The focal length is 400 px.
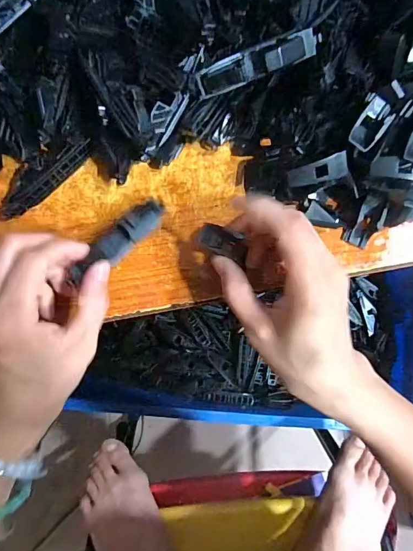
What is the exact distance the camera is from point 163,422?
2.866 feet

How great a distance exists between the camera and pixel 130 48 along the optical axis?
0.781ft

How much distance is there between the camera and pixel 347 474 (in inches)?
18.53

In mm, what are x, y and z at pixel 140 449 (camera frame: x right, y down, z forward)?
(-139, 365, 850)

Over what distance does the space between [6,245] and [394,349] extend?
61.1cm

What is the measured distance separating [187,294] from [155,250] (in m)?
0.039

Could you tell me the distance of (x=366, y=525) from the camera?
48.3 centimetres

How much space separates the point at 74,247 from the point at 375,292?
56.7 cm

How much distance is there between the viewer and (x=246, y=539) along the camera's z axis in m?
0.471

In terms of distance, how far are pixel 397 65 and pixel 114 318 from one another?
0.823ft

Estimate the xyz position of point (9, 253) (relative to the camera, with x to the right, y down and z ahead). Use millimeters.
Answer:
(-111, -13, 224)

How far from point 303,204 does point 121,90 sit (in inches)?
5.77

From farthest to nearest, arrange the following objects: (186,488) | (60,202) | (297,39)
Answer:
(186,488) → (60,202) → (297,39)

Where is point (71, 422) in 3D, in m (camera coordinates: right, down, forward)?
(-0.270, 0.292, 0.804)

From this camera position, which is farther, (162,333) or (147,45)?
(162,333)

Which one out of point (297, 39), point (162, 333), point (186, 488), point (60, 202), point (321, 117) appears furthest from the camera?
point (162, 333)

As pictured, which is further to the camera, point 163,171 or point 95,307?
point 163,171

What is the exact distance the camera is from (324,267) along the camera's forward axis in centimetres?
21.9

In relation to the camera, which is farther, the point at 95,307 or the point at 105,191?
the point at 105,191

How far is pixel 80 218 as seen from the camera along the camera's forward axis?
11.33 inches

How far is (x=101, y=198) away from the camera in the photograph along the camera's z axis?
288 millimetres

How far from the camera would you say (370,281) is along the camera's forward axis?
68.4 cm

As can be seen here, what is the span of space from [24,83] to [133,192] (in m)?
0.095
